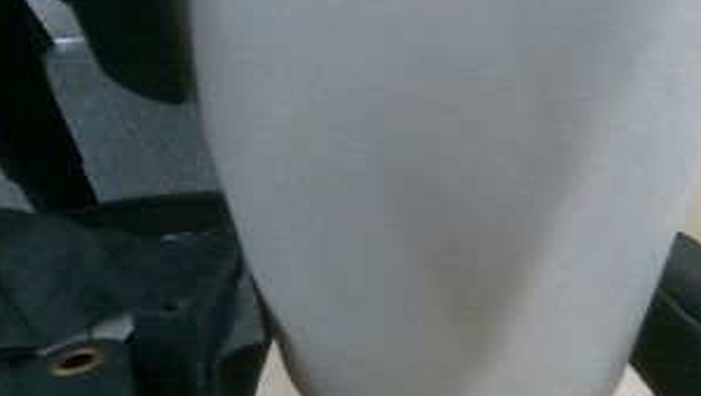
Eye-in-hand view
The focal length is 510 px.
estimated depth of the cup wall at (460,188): 0.050 meters
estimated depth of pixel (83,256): 0.301 meters
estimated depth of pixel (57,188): 0.417 meters
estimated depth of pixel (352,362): 0.069 meters
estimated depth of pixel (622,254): 0.058 meters
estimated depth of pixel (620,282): 0.061 meters
